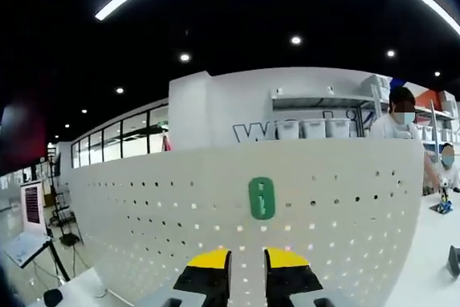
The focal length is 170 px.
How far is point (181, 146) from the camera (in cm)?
253.0
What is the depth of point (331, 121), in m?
1.85
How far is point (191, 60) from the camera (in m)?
2.43
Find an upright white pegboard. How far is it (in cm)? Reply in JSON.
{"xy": [341, 213], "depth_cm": 15.7}
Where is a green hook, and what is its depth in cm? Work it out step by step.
Location: (261, 198)
Edges: (250, 199), (275, 197)
Apparent size = √((275 - 250)² + (199 - 197)²) = 25 px
Physical size ≈ 2.5 cm
Depth = focal length · physical size / apparent size = 170 · 2.5 / 25 = 17.0 cm
